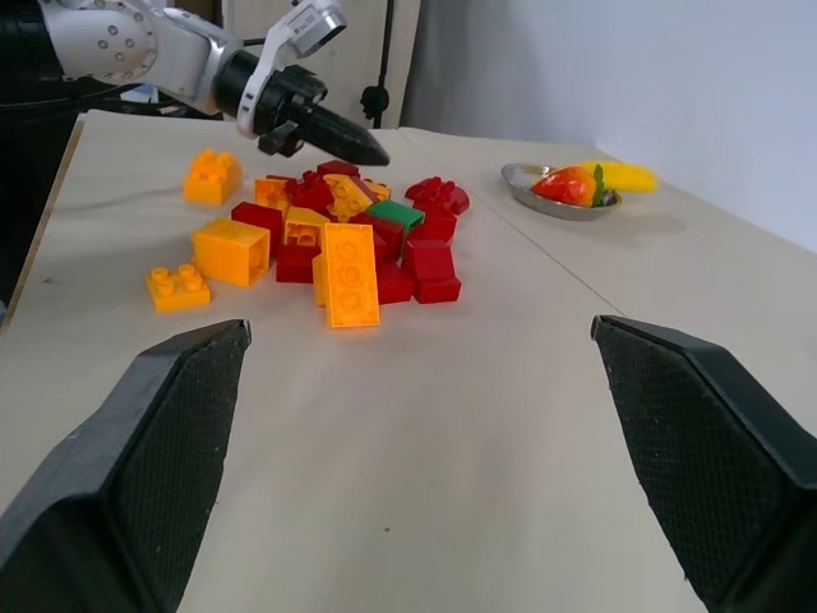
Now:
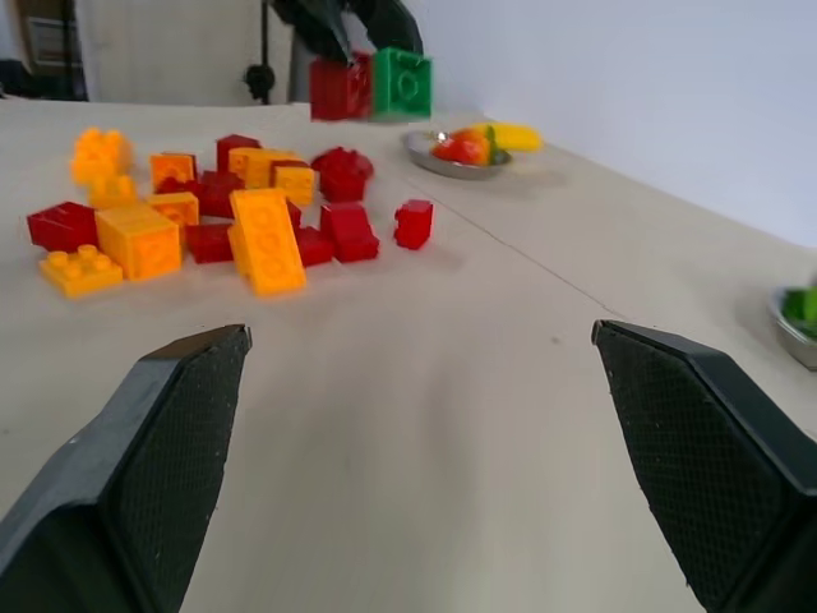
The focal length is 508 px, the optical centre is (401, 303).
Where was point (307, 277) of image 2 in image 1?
[381, 314]
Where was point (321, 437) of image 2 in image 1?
[365, 493]
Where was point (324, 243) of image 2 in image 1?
[405, 280]
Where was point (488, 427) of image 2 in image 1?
[546, 509]
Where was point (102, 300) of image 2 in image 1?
[187, 319]
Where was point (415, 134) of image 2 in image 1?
[518, 168]
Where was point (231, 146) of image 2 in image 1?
[330, 172]
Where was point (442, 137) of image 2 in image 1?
[545, 174]
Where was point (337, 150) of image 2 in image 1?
[434, 180]
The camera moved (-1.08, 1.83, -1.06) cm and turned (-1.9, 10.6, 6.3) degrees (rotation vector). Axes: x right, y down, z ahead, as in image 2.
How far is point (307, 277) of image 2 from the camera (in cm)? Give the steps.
Match in image 1: (381, 314)
Lens distortion: small
Without the rotation = (381, 314) rotated by (1.9, -10.6, -6.3) degrees = (286, 305)
Parallax in y = 305 - 277 = 28 px
Pixels from centre = 305 - 303 = 2 px
Depth = (focal length * move down - pixels from centre * move ahead) / parallax = (508 * 1.83 - 2 * (-1.06)) / 28 = (929.64 - (-2.12)) / 28 = 931.76 / 28 = 33.3 cm
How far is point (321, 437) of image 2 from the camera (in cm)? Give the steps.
Match in image 1: (365, 493)
Lens distortion: small
Without the rotation = (365, 493) rotated by (1.9, -10.6, -6.3) degrees = (290, 487)
Parallax in y = 487 - 437 = 50 px
Pixels from centre = 487 - 303 = 184 px
Depth = (focal length * move down - pixels from centre * move ahead) / parallax = (508 * 1.83 - 184 * (-1.06)) / 50 = (929.64 - (-195.04)) / 50 = 1124.68 / 50 = 22.5 cm
